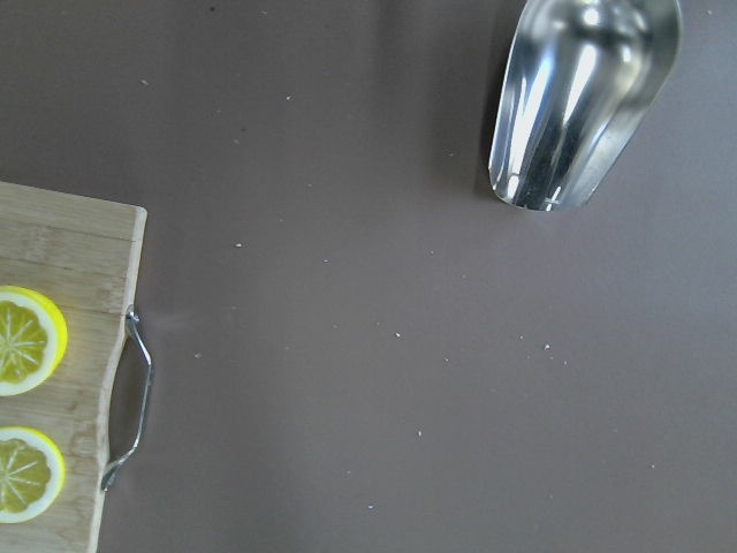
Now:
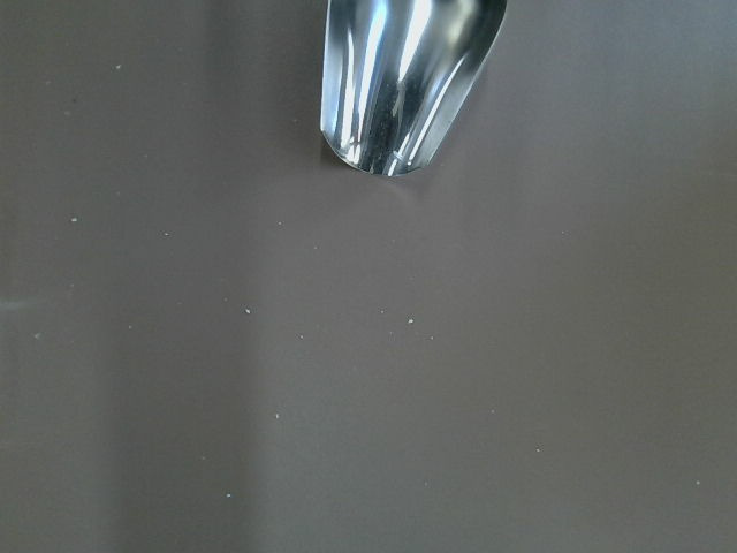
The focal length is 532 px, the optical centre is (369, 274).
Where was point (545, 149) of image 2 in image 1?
[677, 189]
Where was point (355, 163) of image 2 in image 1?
[509, 198]
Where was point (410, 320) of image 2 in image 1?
[547, 346]
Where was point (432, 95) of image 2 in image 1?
[592, 140]
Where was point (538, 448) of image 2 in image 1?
[653, 465]
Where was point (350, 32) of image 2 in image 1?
[524, 78]
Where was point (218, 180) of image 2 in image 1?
[376, 210]
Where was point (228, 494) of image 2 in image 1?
[371, 506]
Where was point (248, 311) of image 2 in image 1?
[398, 335]
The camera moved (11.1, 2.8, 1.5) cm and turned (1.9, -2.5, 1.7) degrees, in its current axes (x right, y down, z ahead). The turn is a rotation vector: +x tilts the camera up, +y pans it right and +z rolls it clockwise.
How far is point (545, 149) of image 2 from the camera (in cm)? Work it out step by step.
Same point in image 1: (677, 189)
Lens distortion: small
Corrected for the turn = (677, 189) rotated by (-1.9, 2.5, -1.7) degrees = (705, 195)
Disparity in x = 705 - 545 = 160 px
Pixels from centre = 705 - 369 = 336 px
Depth = (focal length × move right - pixels from centre × move ahead) / disparity = (532 × 11.1 - 336 × 1.5) / 160 = (5905.2 - 504) / 160 = 5401.2 / 160 = 33.8 cm
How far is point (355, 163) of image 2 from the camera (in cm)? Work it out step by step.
Same point in image 1: (509, 198)
Lens distortion: small
Corrected for the turn = (509, 198) rotated by (-1.9, 2.5, -1.7) degrees = (531, 211)
Disparity in x = 531 - 355 = 176 px
Pixels from centre = 531 - 369 = 162 px
Depth = (focal length × move right - pixels from centre × move ahead) / disparity = (532 × 11.1 - 162 × 1.5) / 176 = (5905.2 - 243) / 176 = 5662.2 / 176 = 32.2 cm
